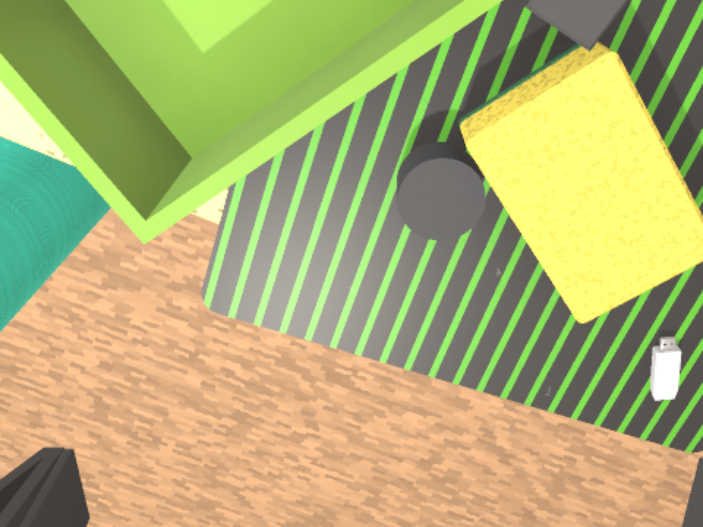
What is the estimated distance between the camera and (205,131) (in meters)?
0.362

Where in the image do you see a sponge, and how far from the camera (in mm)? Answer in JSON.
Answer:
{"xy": [589, 180], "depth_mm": 328}

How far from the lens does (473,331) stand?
0.409m

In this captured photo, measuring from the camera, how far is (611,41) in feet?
1.115

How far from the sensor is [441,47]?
34.4cm

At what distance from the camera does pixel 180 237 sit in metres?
1.214

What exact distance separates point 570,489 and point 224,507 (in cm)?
67.3

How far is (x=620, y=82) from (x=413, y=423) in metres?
1.116

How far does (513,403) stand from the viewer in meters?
1.334

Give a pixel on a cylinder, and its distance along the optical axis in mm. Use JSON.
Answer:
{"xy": [440, 191], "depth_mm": 347}

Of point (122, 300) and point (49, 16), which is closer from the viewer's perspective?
point (49, 16)

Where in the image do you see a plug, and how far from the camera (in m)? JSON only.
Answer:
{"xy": [665, 369], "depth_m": 0.407}

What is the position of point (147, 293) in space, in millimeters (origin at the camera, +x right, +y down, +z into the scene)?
(-348, 51, 1262)

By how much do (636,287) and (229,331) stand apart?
100.8 centimetres

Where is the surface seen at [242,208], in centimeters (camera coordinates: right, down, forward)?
(-5.6, -2.8, 38.2)

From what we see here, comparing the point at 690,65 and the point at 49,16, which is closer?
the point at 49,16

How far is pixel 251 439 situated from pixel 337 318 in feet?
3.423

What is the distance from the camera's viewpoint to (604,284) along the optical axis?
35.0 centimetres

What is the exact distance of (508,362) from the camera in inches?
16.43

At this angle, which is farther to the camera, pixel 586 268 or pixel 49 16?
pixel 586 268
